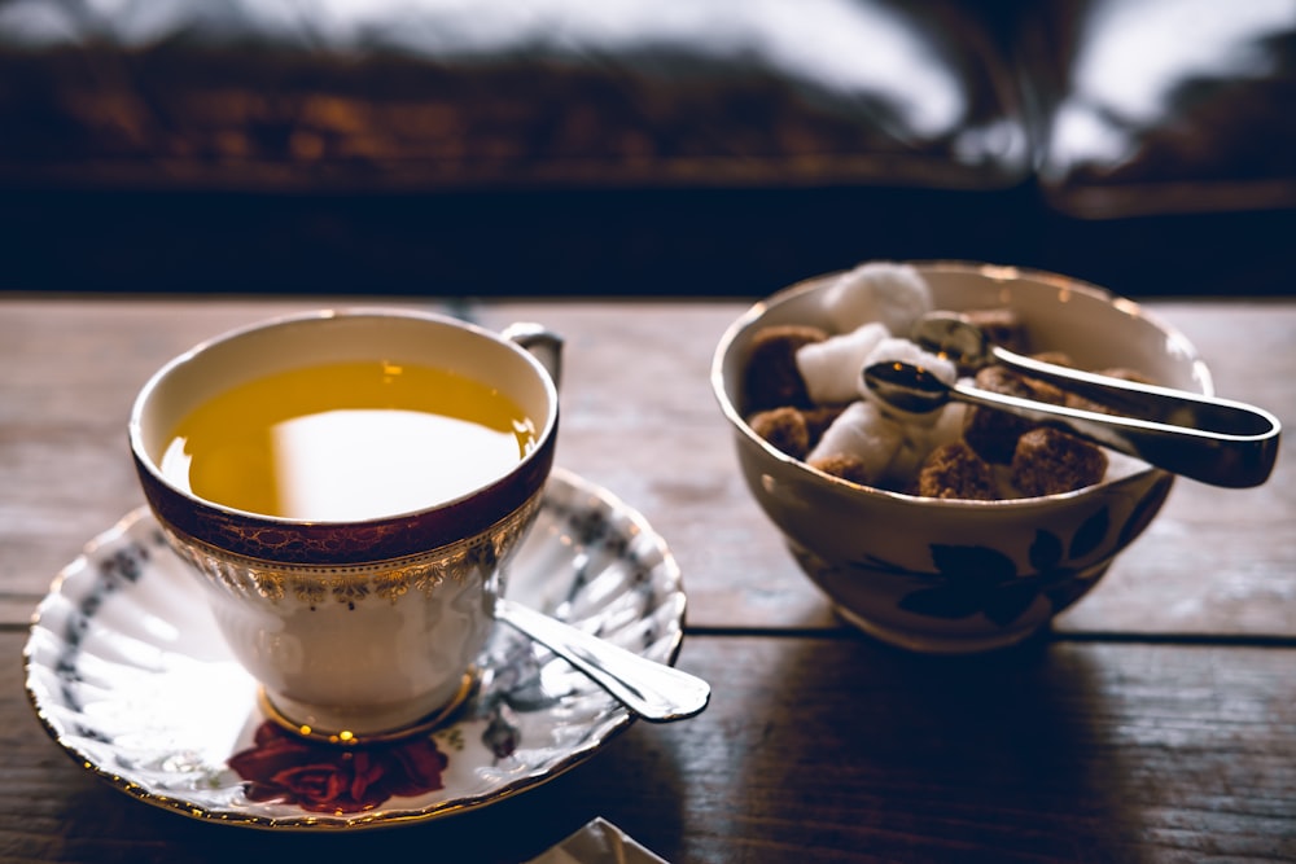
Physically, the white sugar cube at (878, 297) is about 2.7 cm in length.
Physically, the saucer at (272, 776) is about 14.1 cm in length.
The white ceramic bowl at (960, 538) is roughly 9.9 cm across.
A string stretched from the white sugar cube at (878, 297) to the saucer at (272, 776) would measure 18.4 cm.
